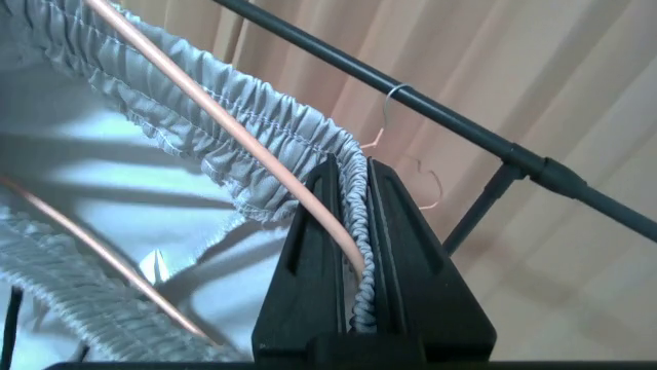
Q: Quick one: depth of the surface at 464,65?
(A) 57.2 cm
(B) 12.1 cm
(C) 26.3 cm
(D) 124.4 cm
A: (A) 57.2 cm
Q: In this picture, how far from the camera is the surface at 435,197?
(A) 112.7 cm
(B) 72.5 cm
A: (B) 72.5 cm
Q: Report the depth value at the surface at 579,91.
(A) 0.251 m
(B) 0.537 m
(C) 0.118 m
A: (B) 0.537 m
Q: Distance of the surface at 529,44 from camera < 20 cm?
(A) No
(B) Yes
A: (A) No
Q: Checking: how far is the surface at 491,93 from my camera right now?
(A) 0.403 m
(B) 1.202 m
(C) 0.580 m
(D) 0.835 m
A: (C) 0.580 m
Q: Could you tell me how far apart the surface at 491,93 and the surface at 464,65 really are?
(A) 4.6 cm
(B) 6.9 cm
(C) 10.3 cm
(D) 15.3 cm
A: (B) 6.9 cm
